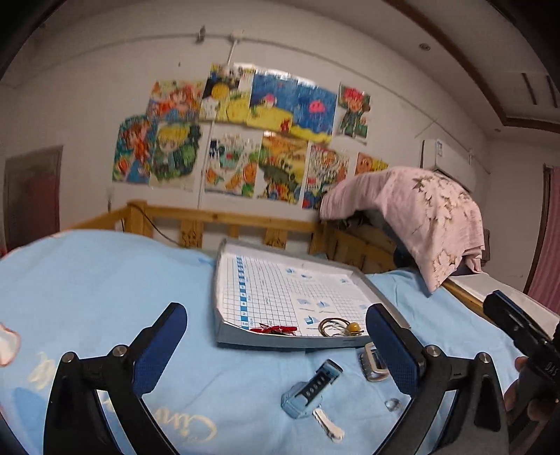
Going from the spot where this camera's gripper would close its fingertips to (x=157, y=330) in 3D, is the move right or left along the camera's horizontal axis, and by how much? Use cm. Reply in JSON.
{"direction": "left", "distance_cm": 5.0}

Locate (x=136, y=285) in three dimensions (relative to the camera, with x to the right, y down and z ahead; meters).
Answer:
(-0.187, 0.055, 0.239)

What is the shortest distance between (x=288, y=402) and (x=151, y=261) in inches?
10.67

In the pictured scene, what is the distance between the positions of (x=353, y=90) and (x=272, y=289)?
134.1 centimetres

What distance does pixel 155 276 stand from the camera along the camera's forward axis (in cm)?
27.3

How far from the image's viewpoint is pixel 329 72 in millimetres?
985

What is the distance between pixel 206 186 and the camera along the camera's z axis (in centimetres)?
104.5

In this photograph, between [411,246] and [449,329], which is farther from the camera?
[411,246]

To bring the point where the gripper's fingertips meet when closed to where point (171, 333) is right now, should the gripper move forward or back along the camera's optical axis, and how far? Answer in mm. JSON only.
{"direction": "back", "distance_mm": 44}

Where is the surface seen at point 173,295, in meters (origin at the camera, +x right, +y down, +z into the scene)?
(-0.143, 0.071, 0.269)

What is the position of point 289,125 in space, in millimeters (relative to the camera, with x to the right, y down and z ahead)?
(64, -641, 1045)

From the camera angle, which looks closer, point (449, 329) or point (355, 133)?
point (449, 329)

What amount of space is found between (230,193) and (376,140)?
3.234 ft

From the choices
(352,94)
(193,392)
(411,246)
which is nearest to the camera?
(193,392)

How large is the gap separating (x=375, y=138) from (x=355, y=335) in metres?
1.307

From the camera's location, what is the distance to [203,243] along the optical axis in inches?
43.18

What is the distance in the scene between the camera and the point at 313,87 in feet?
3.282

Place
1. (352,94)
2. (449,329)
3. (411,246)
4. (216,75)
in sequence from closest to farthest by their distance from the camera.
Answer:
(449,329) → (411,246) → (216,75) → (352,94)

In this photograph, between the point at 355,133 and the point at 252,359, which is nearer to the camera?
the point at 252,359

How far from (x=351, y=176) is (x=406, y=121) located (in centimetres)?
70.4

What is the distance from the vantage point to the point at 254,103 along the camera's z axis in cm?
96.7

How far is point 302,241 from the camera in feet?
4.034

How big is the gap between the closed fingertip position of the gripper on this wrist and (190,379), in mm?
158

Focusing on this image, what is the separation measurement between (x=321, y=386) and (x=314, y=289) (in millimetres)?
245

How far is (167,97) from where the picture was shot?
0.841 m

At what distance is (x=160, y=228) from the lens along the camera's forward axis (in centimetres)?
101.3

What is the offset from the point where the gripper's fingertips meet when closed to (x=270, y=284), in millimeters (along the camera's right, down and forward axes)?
(-12, 38, 257)
